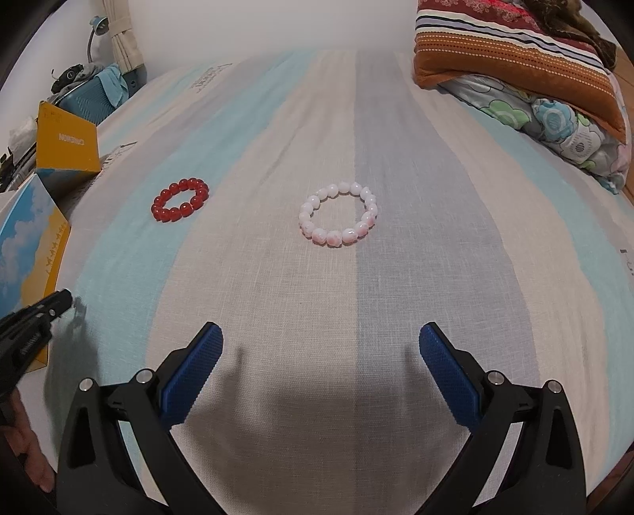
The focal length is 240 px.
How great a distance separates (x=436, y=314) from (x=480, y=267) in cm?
6.6

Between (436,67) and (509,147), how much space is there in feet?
1.08

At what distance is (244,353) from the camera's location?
0.469ft

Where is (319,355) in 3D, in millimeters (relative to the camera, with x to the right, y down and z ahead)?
(-2, 60, 143)

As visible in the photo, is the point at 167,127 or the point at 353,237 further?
the point at 167,127

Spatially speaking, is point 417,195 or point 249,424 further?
point 417,195

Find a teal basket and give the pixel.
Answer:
(93, 99)

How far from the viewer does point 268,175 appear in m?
0.25

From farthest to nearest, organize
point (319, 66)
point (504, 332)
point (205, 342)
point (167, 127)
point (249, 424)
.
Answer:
point (319, 66) → point (167, 127) → point (504, 332) → point (249, 424) → point (205, 342)

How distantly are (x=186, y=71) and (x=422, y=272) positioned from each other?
1180 mm

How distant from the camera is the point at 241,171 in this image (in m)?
0.26

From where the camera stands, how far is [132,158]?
33.3 centimetres

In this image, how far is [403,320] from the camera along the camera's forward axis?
15.5cm

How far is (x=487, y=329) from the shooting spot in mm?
146

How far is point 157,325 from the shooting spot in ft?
0.49

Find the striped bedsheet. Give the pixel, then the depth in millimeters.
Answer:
(396, 119), 367 millimeters

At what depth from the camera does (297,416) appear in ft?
0.40

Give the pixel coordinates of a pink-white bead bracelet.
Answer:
[339, 214]

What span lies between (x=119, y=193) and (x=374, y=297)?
0.38 m

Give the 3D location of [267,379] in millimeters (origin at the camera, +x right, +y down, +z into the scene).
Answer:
(-34, 74, 134)
